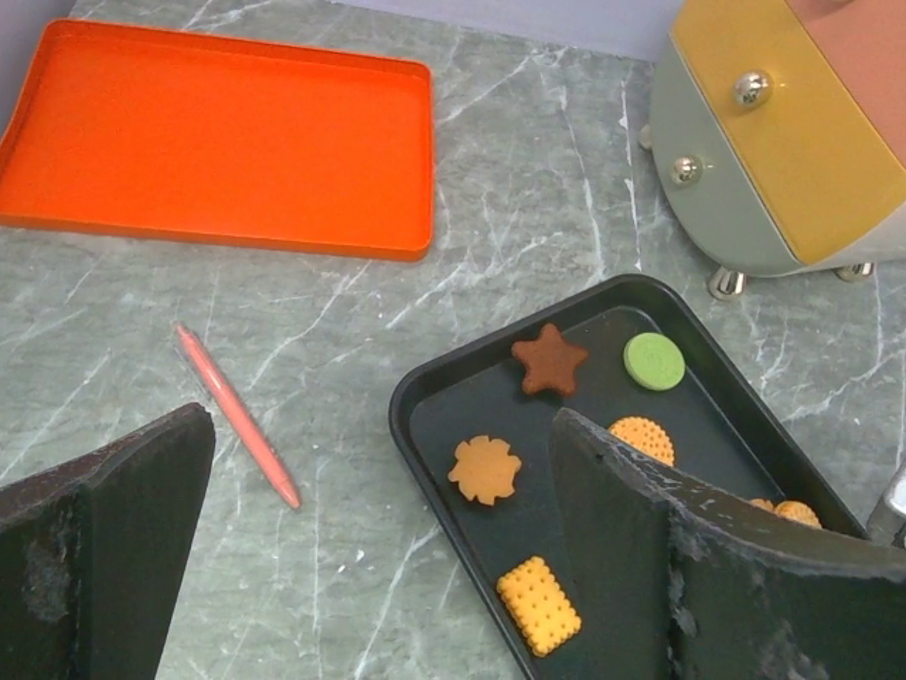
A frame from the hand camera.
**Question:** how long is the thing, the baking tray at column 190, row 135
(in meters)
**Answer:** 0.326

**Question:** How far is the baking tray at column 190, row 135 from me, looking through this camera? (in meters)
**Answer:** 0.482

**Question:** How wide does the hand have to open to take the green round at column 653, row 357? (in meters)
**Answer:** 0.045

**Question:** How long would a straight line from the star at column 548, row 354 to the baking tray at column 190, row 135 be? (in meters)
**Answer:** 0.325

